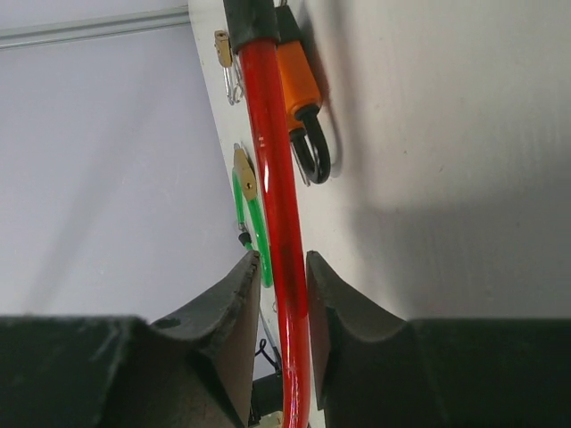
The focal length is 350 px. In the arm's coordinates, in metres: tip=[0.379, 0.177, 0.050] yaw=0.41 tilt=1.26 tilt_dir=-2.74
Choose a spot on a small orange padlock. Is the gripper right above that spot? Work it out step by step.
Small orange padlock: at (302, 95)
Where the gripper would land: (355, 238)
Offset right in the picture ≈ -0.041 m
Offset up in the picture ≈ 0.049 m
Picture right, in the arm's axes = (cos(yaw), sin(yaw)) = (cos(0.41), sin(0.41)) = (0.917, 0.399)
Picture up, in the arm's axes = (-sin(yaw), cos(yaw)) = (-0.399, 0.917)
Move = offset right · picture right + offset up · picture up = -0.041 · (0.917, 0.399) + 0.049 · (-0.399, 0.917) = (-0.057, 0.029) m
New position = tip + move = (0.379, 0.177) + (-0.057, 0.029) = (0.322, 0.206) m
Length of the move = √((-0.057)² + 0.029²) = 0.064 m
Lined up (within 0.02 m)? 0.064 ≥ 0.02, so no
